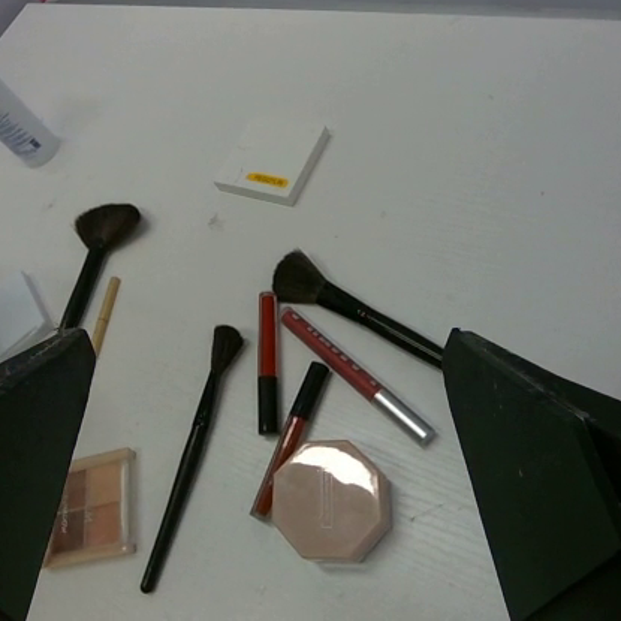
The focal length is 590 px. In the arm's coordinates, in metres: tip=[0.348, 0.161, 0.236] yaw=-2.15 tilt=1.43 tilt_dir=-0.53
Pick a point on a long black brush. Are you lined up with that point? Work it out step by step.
Long black brush: at (228, 343)
Spot straight below the gripper: (406, 505)
Offset right in the image ≈ -0.108 m
Offset up in the image ≈ 0.112 m
Image right, in the arm's axes = (cos(yaw), sin(yaw)) = (cos(-2.15), sin(-2.15)) = (-0.547, -0.837)
Image up, in the arm's axes = (-sin(yaw), cos(yaw)) = (0.837, -0.547)
Move = offset right × image right + offset up × image up = -0.108 × (-0.547, -0.837) + 0.112 × (0.837, -0.547) = (0.153, 0.029) m
Target = tip + move = (0.348, 0.161) + (0.153, 0.029) = (0.501, 0.190) m
Distance to move = √(0.153² + 0.029²) = 0.156 m
Lined up (within 0.02 m)? 0.156 ≥ 0.02, so no
